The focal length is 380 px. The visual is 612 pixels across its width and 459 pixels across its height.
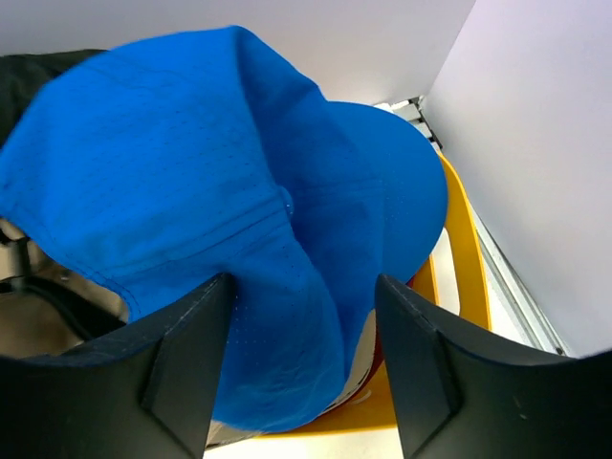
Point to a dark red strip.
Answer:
[379,354]

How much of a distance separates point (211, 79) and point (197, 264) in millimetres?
70

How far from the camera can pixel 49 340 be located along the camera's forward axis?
174 millimetres

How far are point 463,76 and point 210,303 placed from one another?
1.337 feet

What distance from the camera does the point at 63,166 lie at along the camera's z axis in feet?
0.451

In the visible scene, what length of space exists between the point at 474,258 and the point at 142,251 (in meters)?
0.226

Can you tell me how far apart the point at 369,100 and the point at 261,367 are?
1.194 ft

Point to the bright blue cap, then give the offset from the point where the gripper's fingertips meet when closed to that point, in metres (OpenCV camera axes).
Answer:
(239, 191), offset (-0.020, -0.032, -0.015)

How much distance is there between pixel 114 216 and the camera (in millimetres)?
130

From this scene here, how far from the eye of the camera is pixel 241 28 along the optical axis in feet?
0.526

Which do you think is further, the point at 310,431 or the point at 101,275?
the point at 310,431

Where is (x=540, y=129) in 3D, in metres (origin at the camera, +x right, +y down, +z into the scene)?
(0.217, -0.090, 0.341)

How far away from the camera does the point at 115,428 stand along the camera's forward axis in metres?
0.063

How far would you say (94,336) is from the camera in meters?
0.180

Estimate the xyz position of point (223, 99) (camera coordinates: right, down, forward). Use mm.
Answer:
(-30, -48, 141)

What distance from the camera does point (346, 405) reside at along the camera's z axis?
0.250 m

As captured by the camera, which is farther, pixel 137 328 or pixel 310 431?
pixel 310 431

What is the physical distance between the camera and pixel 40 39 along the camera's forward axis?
0.787 ft

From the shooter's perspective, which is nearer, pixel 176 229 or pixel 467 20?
pixel 176 229
